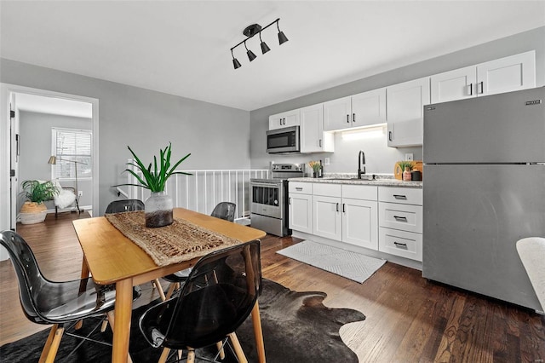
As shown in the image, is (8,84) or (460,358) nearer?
(460,358)

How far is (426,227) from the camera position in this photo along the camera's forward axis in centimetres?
222

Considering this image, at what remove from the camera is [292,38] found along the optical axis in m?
2.32

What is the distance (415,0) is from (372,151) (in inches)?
71.2

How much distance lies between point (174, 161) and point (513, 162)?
4.20m

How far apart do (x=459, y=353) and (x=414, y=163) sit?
2.04 m

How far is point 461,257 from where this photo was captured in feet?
6.60

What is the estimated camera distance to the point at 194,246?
1142 millimetres

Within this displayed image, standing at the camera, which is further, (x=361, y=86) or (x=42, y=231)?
(x=42, y=231)

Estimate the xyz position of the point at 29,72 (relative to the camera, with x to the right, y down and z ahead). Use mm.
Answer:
(-2953, -1319, 2828)

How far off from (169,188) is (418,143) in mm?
3709

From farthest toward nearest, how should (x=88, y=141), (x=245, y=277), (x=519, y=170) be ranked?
(x=88, y=141) → (x=519, y=170) → (x=245, y=277)

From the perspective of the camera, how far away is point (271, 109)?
4730mm

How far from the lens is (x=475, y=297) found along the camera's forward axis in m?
1.97

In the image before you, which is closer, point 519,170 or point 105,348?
point 105,348

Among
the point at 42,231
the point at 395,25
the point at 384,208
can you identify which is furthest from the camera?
the point at 42,231

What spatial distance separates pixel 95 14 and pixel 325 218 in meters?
3.20

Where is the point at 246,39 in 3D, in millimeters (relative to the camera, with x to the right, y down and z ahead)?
(-258, -1407, 2311)

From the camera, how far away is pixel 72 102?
461 cm

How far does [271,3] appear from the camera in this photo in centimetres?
183

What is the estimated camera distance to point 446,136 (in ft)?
6.88

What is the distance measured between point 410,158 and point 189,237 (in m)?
2.80

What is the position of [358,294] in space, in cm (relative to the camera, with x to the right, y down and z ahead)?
(76, 99, 204)
